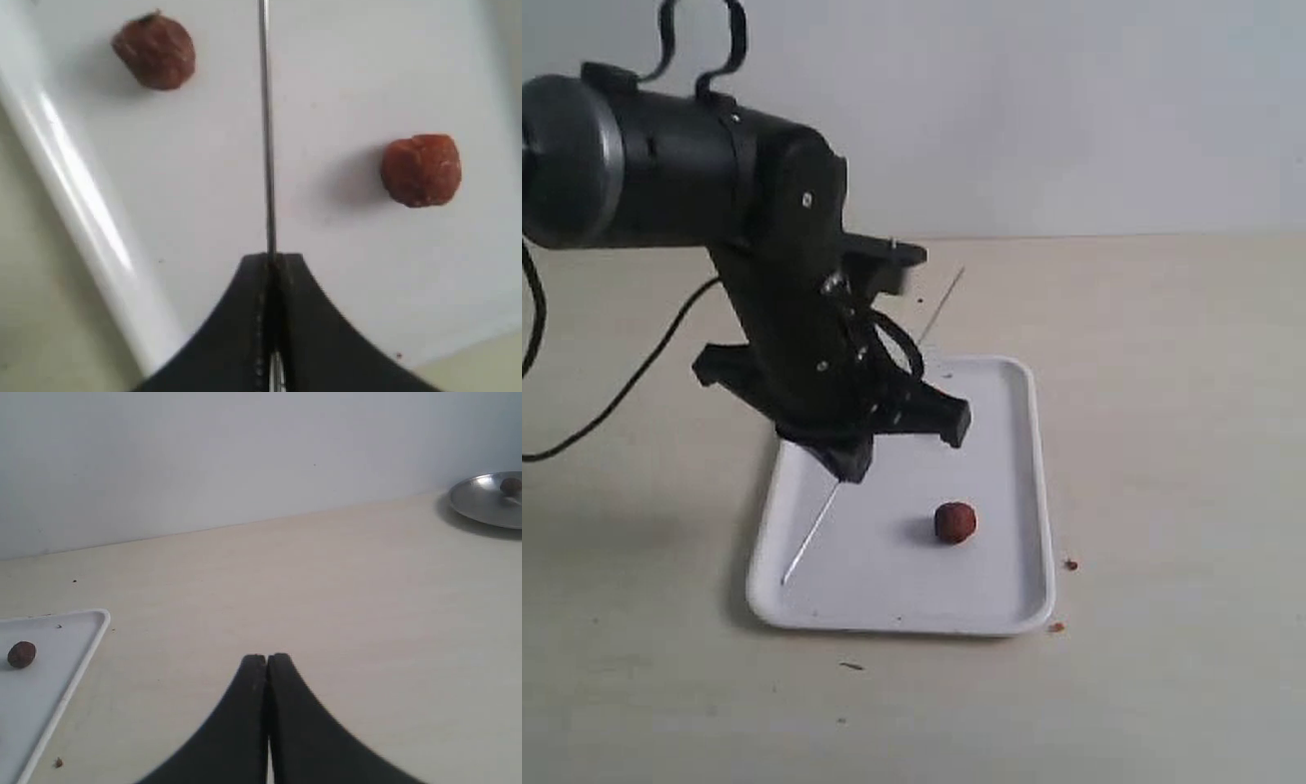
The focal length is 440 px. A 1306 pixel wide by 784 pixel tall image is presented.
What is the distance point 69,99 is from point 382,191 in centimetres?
12.7

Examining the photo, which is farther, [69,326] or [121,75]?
[69,326]

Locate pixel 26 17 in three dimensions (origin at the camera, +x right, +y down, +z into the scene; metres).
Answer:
(-0.084, -0.064, 0.158)

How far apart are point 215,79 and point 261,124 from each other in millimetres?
24

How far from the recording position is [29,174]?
17.4 centimetres

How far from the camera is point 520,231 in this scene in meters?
0.187

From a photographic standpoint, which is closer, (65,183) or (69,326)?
(65,183)

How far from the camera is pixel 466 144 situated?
0.177 m

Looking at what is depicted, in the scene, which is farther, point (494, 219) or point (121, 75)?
point (494, 219)

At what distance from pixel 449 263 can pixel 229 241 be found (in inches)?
3.64

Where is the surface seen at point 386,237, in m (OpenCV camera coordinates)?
(0.052, 0.017, 0.185)

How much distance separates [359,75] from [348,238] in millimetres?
66

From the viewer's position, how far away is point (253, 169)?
0.576ft

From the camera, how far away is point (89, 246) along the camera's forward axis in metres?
0.174

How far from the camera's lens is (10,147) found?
171mm

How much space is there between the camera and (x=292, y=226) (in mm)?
182

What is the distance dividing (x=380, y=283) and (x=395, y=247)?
1.7cm

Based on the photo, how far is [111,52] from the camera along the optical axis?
16.2 centimetres

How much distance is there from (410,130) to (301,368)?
0.128m

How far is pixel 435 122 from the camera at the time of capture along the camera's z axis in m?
0.174

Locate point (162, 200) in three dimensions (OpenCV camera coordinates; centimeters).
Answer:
(-3.9, 0.2, 17.7)
